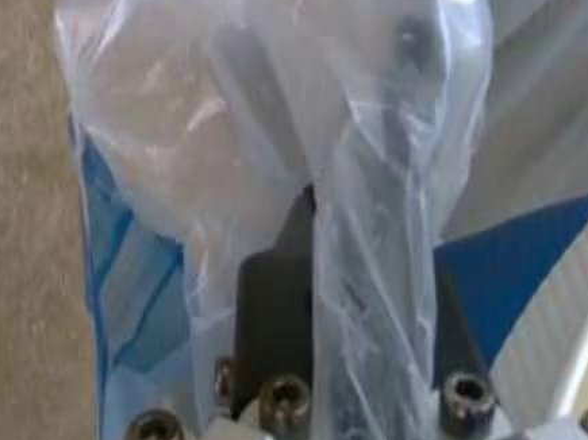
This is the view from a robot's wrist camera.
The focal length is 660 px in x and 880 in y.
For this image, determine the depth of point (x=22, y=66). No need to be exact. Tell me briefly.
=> Approximately 48 centimeters.
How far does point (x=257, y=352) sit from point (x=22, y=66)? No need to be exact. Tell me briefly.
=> About 43 centimeters apart.
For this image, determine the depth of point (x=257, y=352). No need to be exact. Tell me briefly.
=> Looks like 11 centimeters.
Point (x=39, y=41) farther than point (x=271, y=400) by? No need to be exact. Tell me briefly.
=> by 39 centimeters
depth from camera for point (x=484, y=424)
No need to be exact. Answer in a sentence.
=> It's about 10 centimeters away.
